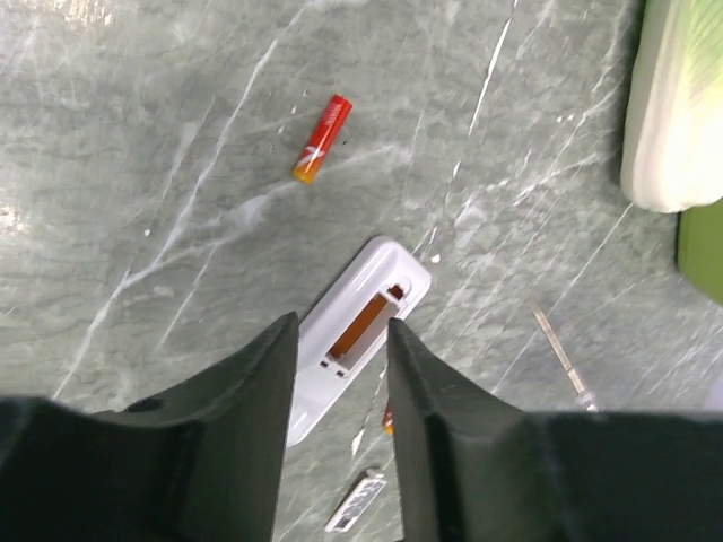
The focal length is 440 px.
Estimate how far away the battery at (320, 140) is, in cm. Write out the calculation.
Real span ≈ 4.3 cm
Edges: (300, 179), (344, 98)
Span in pixels = √((344 − 300)² + (179 − 98)²) = 92 px
Depth = focal length × real span / span in pixels = 440 × 4.3 / 92 = 20.6 cm
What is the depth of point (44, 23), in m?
0.151
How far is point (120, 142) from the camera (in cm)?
17.5
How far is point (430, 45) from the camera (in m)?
0.221
